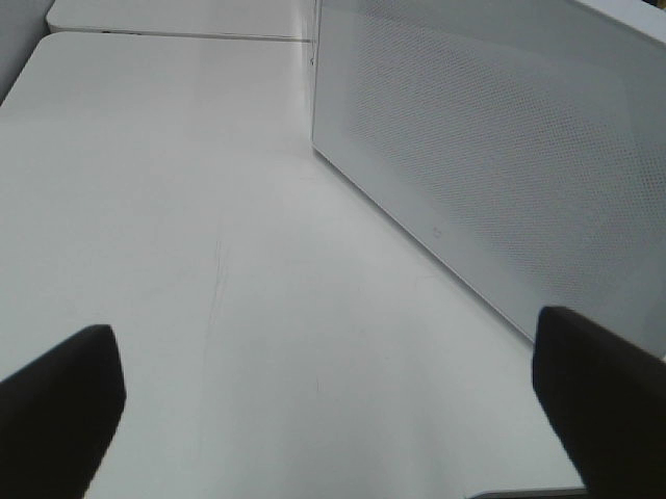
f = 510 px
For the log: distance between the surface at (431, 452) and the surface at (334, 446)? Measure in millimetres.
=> 70 millimetres
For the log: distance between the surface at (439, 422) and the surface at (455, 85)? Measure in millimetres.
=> 248 millimetres
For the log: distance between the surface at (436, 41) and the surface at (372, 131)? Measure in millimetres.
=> 119 millimetres
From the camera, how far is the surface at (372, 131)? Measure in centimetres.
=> 46.5 centimetres
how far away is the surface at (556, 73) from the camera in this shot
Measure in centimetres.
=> 30.4 centimetres
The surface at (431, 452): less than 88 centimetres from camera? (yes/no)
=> Yes
